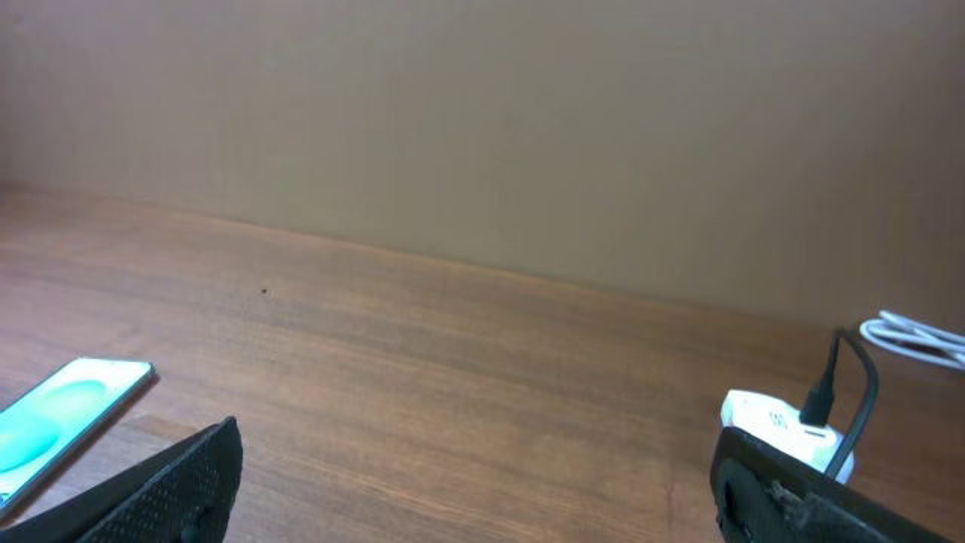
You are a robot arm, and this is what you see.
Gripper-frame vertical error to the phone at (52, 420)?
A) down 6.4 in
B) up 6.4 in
A
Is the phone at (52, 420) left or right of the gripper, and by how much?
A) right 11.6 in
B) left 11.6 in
B
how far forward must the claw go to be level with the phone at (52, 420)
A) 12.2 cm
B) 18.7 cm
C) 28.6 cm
B
